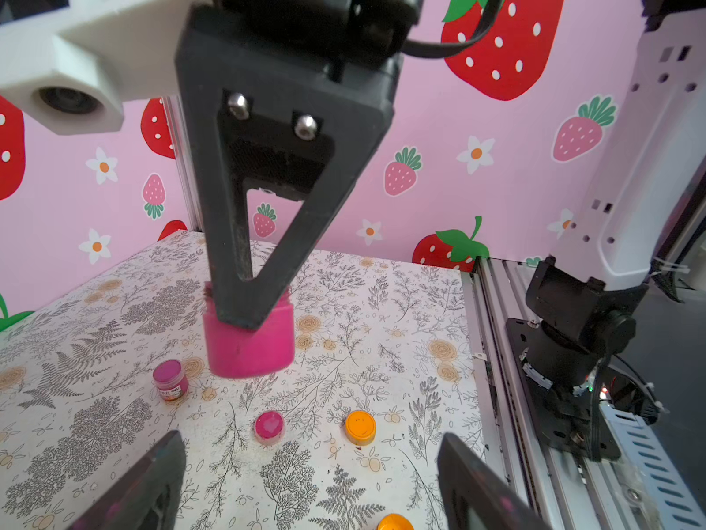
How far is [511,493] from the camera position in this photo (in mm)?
72

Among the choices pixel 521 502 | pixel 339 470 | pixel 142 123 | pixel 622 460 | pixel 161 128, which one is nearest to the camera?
pixel 521 502

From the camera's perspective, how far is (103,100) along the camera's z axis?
103 millimetres

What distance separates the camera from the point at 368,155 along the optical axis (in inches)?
3.40

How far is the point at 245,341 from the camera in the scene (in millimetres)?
96

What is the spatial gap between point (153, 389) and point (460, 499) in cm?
38.2

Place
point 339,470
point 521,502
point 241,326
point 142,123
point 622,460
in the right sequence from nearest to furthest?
1. point 521,502
2. point 241,326
3. point 339,470
4. point 622,460
5. point 142,123

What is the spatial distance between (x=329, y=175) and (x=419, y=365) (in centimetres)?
35.6

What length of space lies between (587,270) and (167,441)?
0.362 m

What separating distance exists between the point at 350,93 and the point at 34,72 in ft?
0.334

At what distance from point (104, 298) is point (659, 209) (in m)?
0.730

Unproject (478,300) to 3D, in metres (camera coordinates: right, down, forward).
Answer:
(0.216, 0.060, 0.551)

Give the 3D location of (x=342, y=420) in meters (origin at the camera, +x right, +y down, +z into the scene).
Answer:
(-0.014, 0.160, 0.322)

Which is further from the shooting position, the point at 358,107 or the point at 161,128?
the point at 161,128

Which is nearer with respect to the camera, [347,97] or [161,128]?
[347,97]

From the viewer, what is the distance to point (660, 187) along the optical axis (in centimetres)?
27.0

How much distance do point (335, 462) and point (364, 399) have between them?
7.6 centimetres

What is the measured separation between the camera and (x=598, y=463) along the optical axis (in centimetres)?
31.2

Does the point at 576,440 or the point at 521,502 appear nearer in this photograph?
the point at 521,502

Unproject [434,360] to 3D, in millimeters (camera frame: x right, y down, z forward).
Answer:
(106, 120, 407)

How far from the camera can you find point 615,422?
0.349 meters

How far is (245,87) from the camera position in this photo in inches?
3.05

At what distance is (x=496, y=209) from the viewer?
60.6cm
